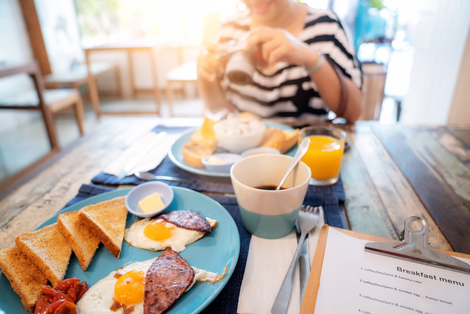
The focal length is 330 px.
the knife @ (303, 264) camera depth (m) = 0.37
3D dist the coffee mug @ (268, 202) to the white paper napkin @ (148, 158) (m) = 0.31
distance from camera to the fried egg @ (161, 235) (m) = 0.40
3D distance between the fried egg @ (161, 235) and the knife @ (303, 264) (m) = 0.17
